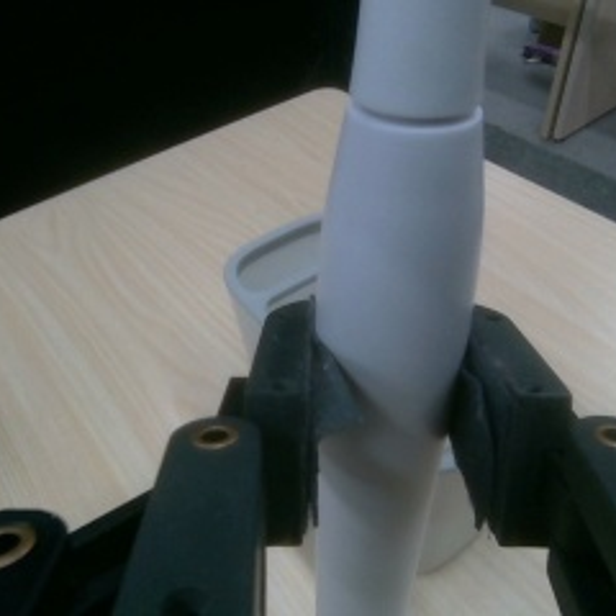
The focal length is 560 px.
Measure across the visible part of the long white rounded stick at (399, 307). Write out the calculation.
Physical size ≈ 2.3 cm
Opposite edges: (319, 301), (467, 313)
Size in pixels = √((467 − 319)² + (313 − 301)²) = 148 px
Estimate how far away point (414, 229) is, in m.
0.075
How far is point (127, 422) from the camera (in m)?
0.340
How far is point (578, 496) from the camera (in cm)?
6.6
